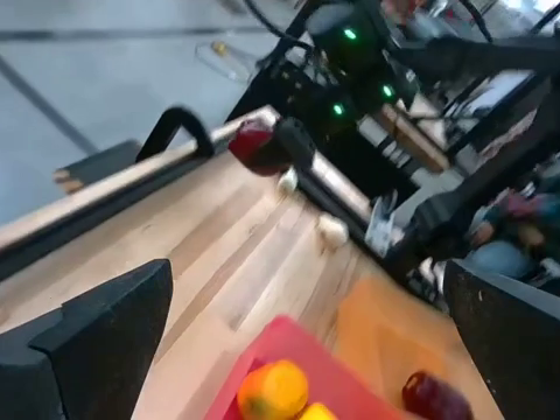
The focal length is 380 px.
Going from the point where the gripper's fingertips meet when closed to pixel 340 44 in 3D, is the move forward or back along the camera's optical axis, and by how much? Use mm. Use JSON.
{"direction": "forward", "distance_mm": 279}

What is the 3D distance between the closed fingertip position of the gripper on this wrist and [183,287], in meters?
0.331

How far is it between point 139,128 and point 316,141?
5.576 ft

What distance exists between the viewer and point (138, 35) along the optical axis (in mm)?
2559

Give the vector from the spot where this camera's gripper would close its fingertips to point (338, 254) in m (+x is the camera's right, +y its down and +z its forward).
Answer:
(0.090, 0.056, 0.533)

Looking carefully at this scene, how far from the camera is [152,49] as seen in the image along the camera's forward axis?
255.2cm

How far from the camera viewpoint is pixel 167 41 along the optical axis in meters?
2.767

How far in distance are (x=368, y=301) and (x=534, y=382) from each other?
47.6 cm

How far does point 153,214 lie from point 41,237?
13.1cm

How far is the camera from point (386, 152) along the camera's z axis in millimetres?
1659

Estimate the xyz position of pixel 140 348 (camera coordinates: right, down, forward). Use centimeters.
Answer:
(-3.3, 3.3, 8.8)

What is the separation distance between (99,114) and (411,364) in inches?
71.28

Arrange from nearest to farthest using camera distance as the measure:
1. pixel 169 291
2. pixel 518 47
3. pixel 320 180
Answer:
pixel 169 291 → pixel 518 47 → pixel 320 180

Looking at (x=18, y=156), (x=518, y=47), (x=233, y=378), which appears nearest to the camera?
(x=233, y=378)

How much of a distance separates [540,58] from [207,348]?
1.623 feet

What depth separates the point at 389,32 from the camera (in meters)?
0.400

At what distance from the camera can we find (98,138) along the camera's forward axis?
68.63 inches

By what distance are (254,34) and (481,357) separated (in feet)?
14.502

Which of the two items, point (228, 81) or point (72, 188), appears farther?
point (228, 81)

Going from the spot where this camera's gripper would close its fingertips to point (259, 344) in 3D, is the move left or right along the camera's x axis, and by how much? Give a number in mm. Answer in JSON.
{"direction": "left", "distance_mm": 29}

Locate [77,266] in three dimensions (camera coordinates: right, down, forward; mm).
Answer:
(-192, 54, 355)

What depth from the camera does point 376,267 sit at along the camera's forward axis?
0.688 meters

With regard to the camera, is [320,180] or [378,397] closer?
[378,397]

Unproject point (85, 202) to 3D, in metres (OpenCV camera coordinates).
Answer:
(-0.202, -0.008, 0.389)

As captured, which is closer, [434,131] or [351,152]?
[351,152]

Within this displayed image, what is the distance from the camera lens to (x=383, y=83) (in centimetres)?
42.6

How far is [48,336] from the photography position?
63 millimetres
